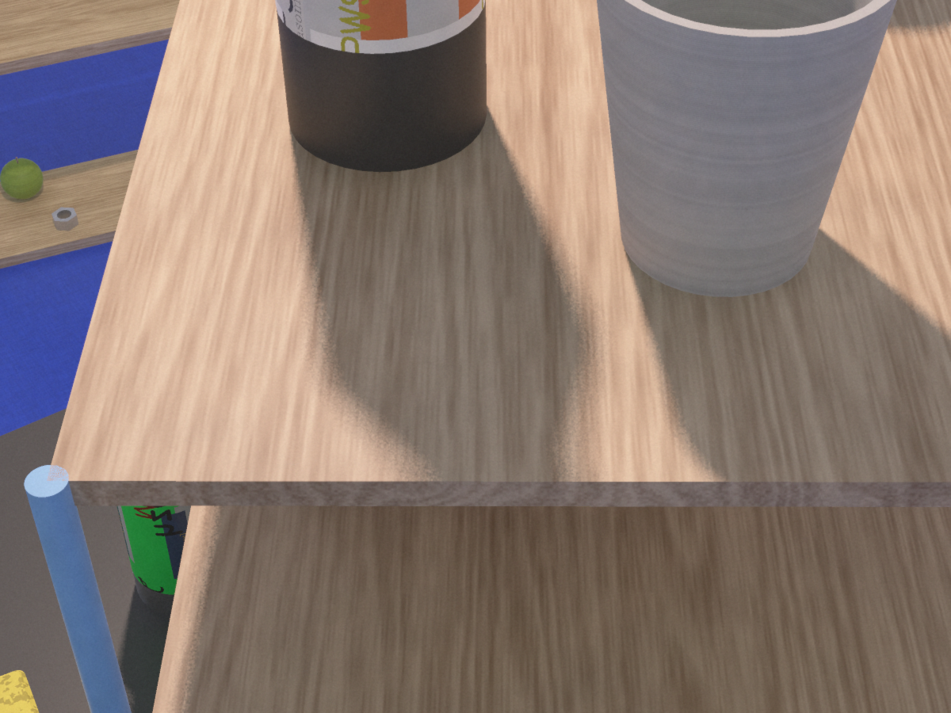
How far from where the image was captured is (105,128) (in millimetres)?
2565

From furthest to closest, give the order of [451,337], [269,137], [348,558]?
[348,558] → [269,137] → [451,337]

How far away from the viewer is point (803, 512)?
0.560m

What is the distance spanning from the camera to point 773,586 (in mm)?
537

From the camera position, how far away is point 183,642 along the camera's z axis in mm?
523

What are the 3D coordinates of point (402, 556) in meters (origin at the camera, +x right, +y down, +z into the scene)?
(-0.024, 0.067, 0.548)

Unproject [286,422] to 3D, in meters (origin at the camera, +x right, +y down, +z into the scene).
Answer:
(-0.046, 0.016, 0.400)

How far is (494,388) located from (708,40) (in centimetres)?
10.0

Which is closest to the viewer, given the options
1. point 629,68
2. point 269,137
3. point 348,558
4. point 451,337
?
point 629,68

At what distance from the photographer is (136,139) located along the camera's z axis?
2544 mm

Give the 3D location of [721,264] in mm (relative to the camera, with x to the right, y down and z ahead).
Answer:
(63, -24, 423)

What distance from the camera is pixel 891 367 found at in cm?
41.2

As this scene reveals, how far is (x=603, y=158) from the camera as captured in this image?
1.569 ft

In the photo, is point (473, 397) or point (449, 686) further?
point (449, 686)

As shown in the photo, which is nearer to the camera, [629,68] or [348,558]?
[629,68]

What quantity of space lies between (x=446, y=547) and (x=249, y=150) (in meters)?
0.153

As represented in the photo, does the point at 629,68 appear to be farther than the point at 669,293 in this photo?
No

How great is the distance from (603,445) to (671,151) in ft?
0.241

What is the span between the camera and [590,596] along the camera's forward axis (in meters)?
0.535

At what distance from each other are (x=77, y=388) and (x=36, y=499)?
3.6 cm

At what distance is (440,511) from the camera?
563mm

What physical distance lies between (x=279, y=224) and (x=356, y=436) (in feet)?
0.285

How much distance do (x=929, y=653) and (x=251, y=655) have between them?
0.214 metres
